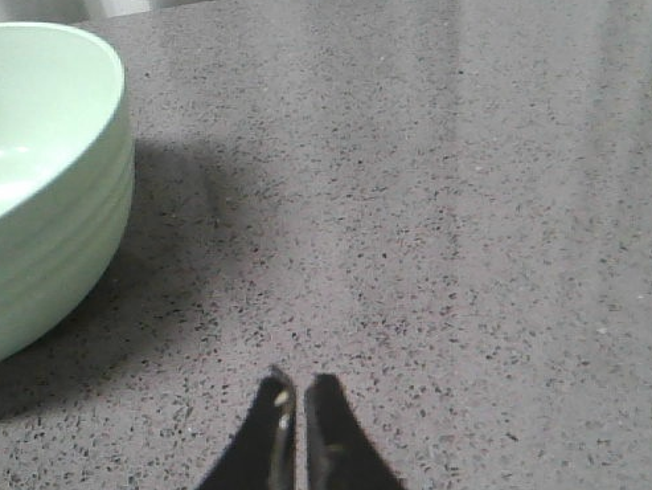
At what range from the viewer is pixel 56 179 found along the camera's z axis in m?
0.21

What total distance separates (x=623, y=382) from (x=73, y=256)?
205mm

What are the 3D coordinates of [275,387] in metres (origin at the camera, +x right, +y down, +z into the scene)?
(-0.008, 0.023, 0.107)

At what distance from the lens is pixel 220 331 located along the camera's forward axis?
0.916 ft

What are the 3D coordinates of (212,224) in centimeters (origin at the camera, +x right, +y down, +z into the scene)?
(-6.0, -1.1, 33.6)

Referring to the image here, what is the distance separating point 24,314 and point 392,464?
14.1cm

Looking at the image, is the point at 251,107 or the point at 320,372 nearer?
the point at 320,372

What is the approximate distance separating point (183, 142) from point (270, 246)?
0.12m

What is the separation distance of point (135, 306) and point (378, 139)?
0.556 feet

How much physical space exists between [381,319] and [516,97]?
190mm

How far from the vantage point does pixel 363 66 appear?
0.45 m

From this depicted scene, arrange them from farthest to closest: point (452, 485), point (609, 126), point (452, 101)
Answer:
1. point (452, 101)
2. point (609, 126)
3. point (452, 485)

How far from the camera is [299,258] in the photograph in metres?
0.31

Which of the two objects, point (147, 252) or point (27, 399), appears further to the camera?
point (147, 252)

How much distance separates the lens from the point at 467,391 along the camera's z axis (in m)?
0.24

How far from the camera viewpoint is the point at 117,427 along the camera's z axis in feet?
0.81

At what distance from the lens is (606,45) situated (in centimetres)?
42.4

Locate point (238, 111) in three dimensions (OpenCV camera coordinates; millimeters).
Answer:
(-57, -87, 421)

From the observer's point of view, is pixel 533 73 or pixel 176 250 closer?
pixel 176 250

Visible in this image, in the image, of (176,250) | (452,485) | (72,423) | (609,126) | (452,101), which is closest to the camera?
(452,485)

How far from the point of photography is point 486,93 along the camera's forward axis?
0.40 m

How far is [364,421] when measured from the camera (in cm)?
23.9

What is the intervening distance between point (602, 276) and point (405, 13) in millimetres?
298
